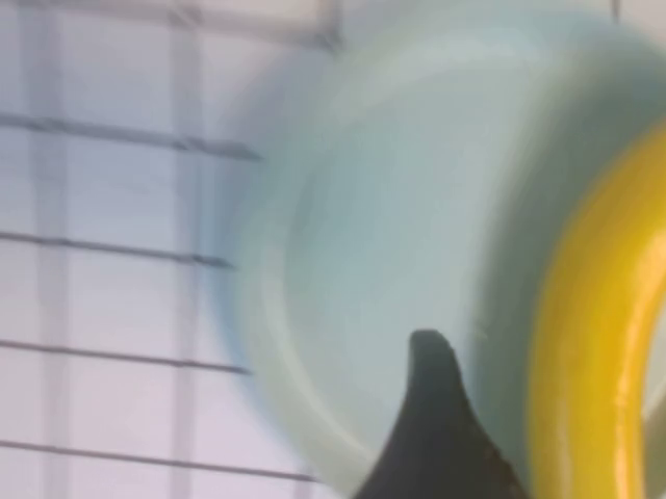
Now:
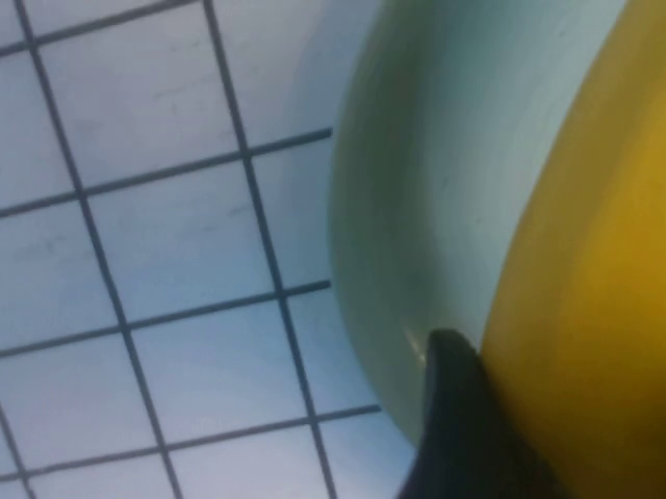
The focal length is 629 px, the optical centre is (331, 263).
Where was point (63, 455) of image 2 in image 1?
out of view
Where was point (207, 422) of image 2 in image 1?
[114, 344]
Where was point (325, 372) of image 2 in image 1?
[220, 334]
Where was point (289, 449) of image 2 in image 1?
[170, 385]
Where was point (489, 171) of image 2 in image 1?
[382, 231]
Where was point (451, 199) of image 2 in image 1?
[352, 240]
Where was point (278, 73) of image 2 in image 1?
[267, 115]
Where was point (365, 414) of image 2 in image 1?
[238, 375]
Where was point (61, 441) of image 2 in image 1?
out of view
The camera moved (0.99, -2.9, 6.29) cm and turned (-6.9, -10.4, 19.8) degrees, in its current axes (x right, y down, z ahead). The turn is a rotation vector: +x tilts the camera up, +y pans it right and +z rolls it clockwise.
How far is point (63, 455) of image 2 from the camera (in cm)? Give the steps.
Match in image 1: out of view, so can't triangulate
Estimated depth ~ 20.4 cm
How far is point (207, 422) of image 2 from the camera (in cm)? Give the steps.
Match in image 1: (114, 344)
Lens distortion: small
With the camera's turn undone = (114, 344) rotated by (6.9, 10.4, -19.8) degrees = (260, 313)
Shift in y = 313 - 422 = -109 px
Pixels from centre = 313 - 263 = 50 px
Depth = (focal length * move down - pixels from centre * move ahead) / shift = (629 * (-2.9) - 50 * 6.29) / (-109) = (-1824.1 - 314.5) / (-109) = -2138.6 / (-109) = 19.6 cm
